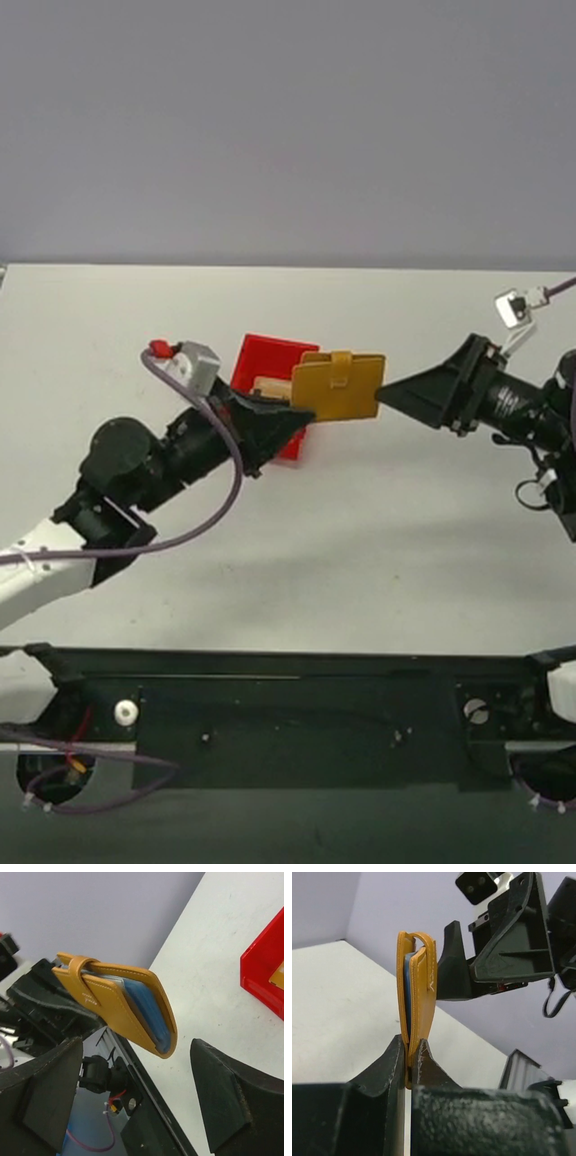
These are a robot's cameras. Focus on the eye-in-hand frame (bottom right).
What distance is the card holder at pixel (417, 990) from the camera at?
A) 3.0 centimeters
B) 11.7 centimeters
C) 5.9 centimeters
B)
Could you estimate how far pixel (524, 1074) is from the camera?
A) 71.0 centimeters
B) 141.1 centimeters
A)
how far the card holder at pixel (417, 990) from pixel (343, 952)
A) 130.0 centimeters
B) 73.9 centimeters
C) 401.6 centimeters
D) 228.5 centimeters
B)
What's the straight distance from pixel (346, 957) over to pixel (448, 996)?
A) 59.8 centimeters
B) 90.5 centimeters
A)
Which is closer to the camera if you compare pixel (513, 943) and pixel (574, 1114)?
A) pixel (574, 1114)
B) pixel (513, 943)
B)
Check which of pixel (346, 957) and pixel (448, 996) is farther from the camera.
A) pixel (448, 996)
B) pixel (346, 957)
B)
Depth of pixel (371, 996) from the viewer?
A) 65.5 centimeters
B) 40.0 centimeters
A)
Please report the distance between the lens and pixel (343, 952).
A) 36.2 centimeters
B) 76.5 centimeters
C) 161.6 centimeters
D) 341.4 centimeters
B)
